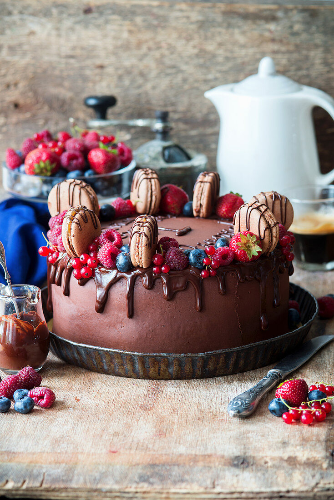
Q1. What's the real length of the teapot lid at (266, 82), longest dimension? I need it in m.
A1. 0.077 m

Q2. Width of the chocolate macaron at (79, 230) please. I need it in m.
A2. 0.041 m

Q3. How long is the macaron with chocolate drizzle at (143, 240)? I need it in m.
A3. 0.042 m

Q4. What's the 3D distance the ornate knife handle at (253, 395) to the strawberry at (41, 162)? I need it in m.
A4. 0.392 m

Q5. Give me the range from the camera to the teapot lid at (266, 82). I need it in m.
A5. 0.934 m

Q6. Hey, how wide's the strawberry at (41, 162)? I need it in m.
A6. 0.029 m

